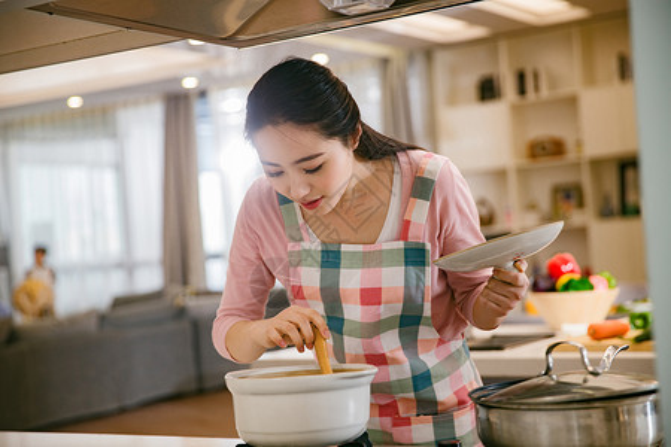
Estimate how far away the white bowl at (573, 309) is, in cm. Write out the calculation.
Edges: (527, 299), (618, 294)
True span ~ 28.7 cm
Apparent span = sqrt((618 - 527)**2 + (299 - 294)**2) = 91 px
Focal length ~ 890 px
Depth = focal length * true span / apparent span = 890 * 28.7 / 91 = 280.7 cm
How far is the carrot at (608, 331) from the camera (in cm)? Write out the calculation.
Edges: (587, 332), (630, 326)
True span ~ 11.9 cm
Apparent span = sqrt((630 - 587)**2 + (332 - 326)**2) = 43 px
Depth = focal length * true span / apparent span = 890 * 11.9 / 43 = 246.3 cm
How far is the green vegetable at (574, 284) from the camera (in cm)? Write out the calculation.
Edges: (559, 287), (593, 285)
True span ~ 10.5 cm
Apparent span = sqrt((593 - 559)**2 + (287 - 285)**2) = 34 px
Depth = focal length * true span / apparent span = 890 * 10.5 / 34 = 274.9 cm
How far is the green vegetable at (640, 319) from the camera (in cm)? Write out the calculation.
Edges: (628, 320), (652, 320)
True span ~ 6.6 cm
Apparent span = 652 - 628 = 24 px
Depth = focal length * true span / apparent span = 890 * 6.6 / 24 = 244.8 cm
